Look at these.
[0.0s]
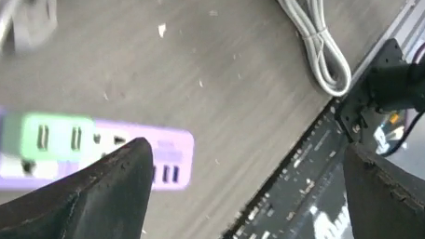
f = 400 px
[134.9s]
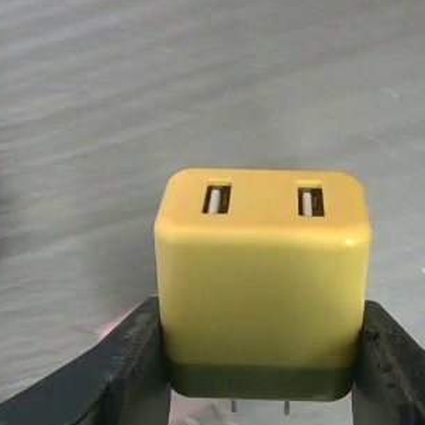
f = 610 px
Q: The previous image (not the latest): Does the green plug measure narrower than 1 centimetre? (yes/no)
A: No.
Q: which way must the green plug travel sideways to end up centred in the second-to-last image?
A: right
